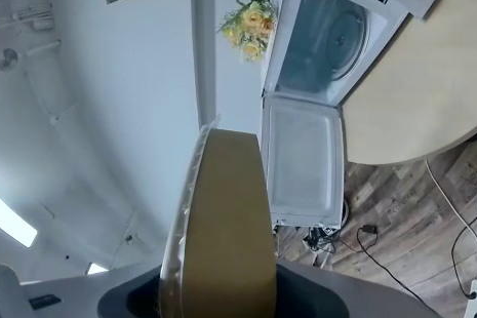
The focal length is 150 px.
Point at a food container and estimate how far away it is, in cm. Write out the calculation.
Location: (220, 224)
Edges: (171, 229), (271, 229)
Size in the image = 271 - 171 = 100 px
True size ≈ 6.2 cm
Distance = focal length · true size / size in the image = 150 · 6.2 / 100 = 9.3 cm
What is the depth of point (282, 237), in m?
2.822
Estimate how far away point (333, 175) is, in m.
0.358
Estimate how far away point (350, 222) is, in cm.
106.3
